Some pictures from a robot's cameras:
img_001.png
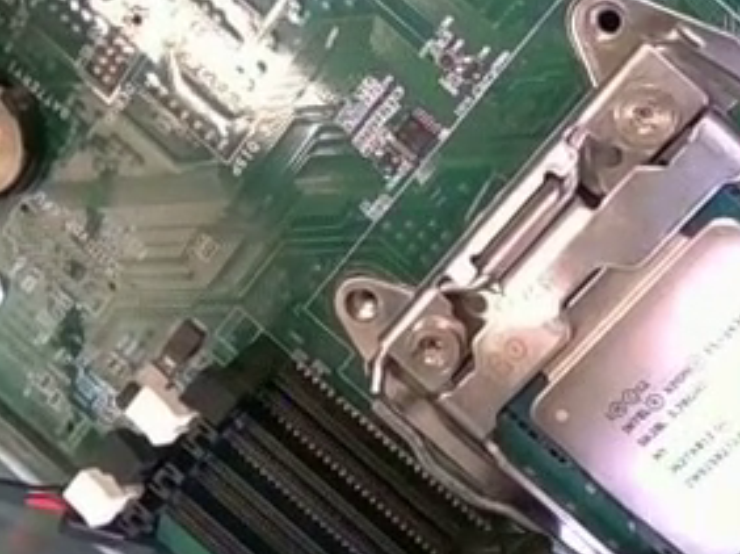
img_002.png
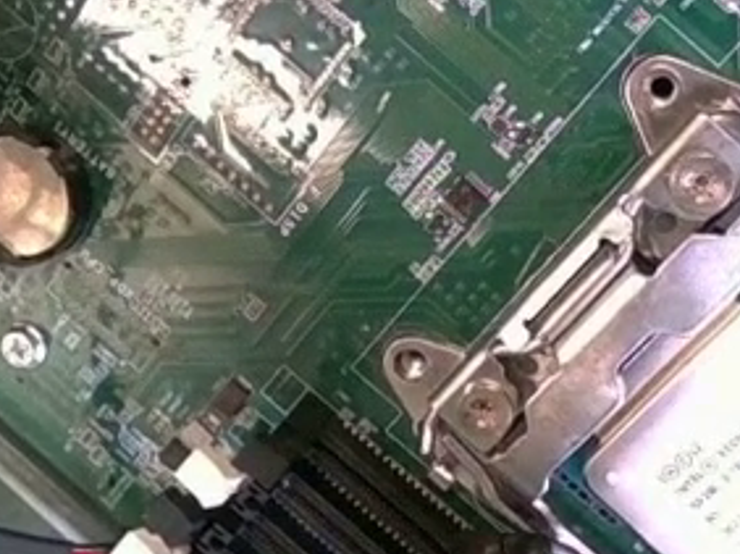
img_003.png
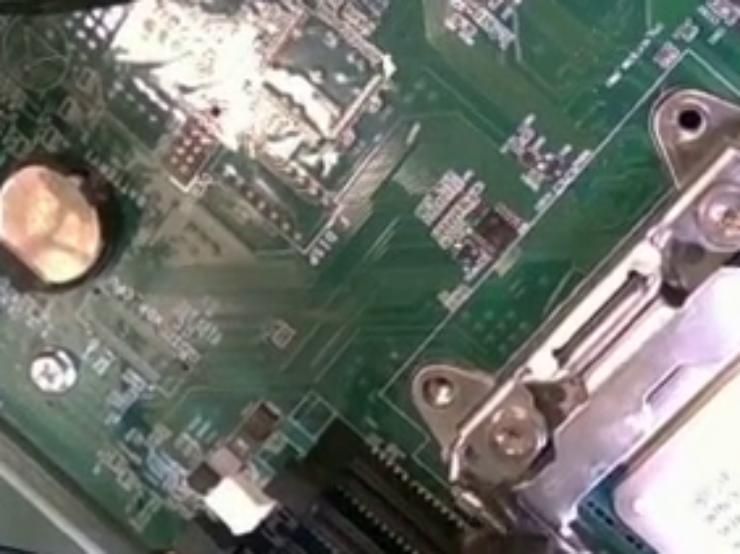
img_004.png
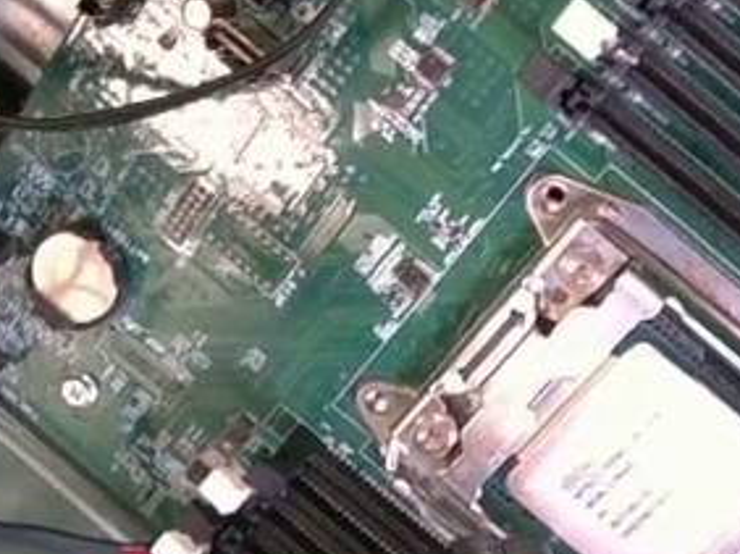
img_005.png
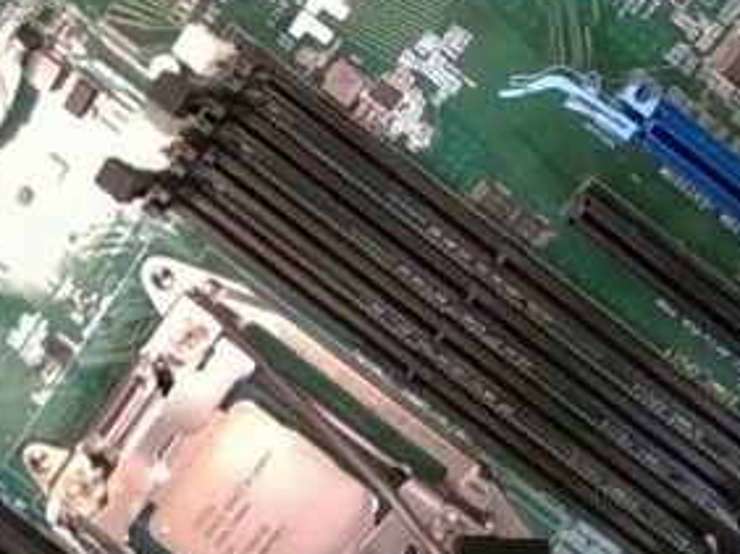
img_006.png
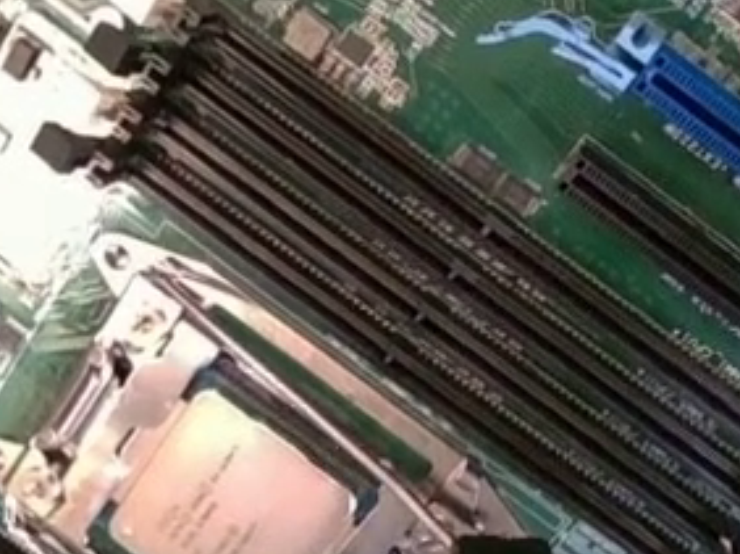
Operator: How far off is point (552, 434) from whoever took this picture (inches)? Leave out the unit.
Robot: 7.6
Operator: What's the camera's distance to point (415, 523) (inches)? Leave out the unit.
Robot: 7.8
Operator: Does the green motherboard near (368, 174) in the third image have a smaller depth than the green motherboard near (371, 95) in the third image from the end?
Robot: yes
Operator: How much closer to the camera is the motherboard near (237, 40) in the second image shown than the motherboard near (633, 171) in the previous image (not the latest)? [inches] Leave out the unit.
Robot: 1.6
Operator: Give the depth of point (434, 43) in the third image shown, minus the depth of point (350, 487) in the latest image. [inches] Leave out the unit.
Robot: -1.9
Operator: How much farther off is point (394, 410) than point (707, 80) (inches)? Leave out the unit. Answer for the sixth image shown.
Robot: 1.4
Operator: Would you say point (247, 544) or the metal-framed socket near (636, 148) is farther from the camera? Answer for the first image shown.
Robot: point (247, 544)
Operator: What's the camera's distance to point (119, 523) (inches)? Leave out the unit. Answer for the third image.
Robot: 7.6
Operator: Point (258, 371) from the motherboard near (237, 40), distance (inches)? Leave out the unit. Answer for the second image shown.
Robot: 2.1
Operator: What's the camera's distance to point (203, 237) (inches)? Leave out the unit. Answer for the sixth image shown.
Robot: 7.9
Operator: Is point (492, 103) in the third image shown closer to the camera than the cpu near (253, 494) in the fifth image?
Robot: yes
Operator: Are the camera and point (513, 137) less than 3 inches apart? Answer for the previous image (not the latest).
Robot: no
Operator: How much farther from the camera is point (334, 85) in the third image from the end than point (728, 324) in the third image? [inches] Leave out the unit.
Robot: 2.3
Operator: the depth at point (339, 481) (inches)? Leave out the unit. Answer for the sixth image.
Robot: 7.9
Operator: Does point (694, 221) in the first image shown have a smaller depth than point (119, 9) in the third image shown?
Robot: yes
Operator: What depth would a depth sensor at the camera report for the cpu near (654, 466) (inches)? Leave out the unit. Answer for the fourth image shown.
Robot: 7.6
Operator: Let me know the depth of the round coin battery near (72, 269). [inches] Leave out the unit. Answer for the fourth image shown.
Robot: 8.8
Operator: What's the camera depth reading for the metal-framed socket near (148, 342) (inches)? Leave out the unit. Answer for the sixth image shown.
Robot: 8.0
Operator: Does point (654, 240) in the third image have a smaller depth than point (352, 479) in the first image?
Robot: yes
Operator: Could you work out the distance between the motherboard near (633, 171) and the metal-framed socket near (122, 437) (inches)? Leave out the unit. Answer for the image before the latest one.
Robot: 4.9
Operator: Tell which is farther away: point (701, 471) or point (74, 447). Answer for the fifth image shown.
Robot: point (74, 447)
